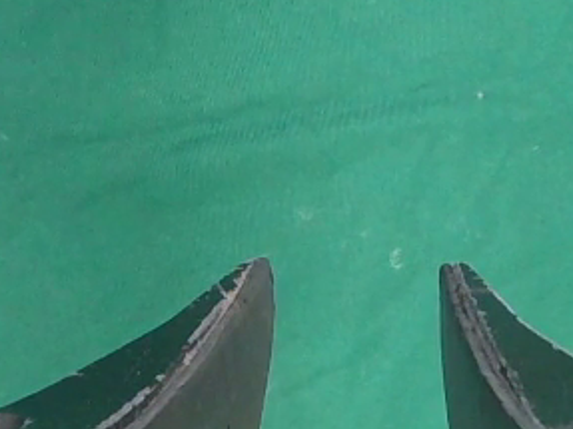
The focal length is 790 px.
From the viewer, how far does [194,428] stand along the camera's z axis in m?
0.09

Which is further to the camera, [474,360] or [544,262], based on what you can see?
[544,262]

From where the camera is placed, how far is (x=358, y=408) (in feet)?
1.08

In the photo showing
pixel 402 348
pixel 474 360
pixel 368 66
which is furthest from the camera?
pixel 402 348

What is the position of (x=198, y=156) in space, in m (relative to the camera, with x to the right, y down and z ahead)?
(-0.029, -0.020, 0.275)

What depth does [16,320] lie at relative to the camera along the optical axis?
10.44 inches

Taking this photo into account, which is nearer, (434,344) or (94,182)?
(94,182)

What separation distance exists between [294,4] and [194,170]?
0.07m

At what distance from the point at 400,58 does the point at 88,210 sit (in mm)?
126

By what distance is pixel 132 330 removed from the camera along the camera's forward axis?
281mm

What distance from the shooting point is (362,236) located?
12.16 inches

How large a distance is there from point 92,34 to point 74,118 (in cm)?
2.7

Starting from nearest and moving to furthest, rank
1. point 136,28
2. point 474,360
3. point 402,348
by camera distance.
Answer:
point 474,360 → point 136,28 → point 402,348

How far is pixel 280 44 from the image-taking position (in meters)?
0.28

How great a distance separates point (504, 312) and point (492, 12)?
8.76 inches

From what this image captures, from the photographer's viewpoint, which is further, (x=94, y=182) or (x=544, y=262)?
(x=544, y=262)

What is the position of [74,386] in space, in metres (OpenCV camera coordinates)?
(-0.023, 0.019, 0.092)

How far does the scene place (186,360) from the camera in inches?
3.84

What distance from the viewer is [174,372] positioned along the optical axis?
0.09 meters

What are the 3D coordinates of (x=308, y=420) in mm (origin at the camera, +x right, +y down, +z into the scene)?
(10, 82, 319)

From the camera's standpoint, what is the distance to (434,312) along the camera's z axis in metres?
0.33

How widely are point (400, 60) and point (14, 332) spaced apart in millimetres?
165

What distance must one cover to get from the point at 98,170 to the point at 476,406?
7.53 inches
